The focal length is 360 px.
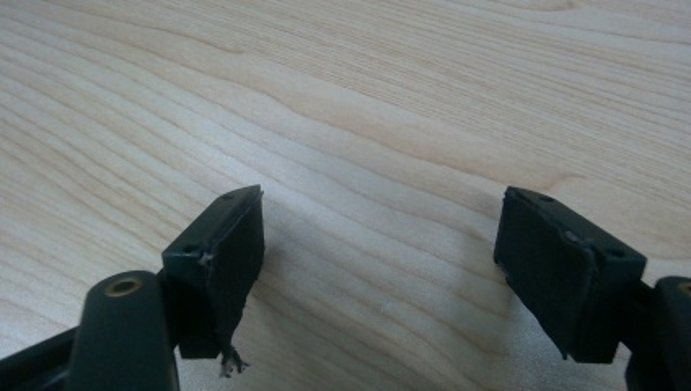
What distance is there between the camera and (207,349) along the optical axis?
0.077 metres

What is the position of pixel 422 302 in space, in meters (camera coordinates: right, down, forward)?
(0.022, 0.030, 0.099)

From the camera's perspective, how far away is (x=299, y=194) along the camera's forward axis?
0.122 m

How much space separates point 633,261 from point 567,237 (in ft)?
0.039

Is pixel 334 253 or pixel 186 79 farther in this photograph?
pixel 186 79

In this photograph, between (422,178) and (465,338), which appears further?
(422,178)

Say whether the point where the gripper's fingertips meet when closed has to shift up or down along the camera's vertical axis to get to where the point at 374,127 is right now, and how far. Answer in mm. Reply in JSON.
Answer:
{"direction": "up", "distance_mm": 33}

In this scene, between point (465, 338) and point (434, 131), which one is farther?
point (434, 131)

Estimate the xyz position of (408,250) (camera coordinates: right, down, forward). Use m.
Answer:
(0.019, 0.017, 0.109)

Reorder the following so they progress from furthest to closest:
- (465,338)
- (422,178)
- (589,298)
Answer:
(422,178) → (465,338) → (589,298)

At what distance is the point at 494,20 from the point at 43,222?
0.200 meters

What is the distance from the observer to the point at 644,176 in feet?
0.403

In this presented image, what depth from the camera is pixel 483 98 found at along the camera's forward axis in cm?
14.5

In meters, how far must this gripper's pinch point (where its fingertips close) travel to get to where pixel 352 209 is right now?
0.008

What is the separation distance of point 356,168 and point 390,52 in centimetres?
6.5

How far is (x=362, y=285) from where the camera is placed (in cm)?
10.2

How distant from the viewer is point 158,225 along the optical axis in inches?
4.58

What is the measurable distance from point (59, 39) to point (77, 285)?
13.3 cm

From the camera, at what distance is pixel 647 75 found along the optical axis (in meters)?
0.148

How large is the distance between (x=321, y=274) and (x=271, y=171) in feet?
0.145

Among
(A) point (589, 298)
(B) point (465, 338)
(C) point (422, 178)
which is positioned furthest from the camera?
(C) point (422, 178)

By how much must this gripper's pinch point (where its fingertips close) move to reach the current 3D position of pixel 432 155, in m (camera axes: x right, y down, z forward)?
(0.023, -0.021, 0.018)

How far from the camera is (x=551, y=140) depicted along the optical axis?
0.133 meters

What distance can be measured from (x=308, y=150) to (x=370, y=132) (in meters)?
0.025

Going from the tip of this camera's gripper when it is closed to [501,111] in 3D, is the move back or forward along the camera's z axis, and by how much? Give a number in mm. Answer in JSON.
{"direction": "forward", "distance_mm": 28}

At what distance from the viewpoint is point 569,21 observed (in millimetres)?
165

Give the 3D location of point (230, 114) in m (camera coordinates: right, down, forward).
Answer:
(-0.046, -0.032, 0.142)
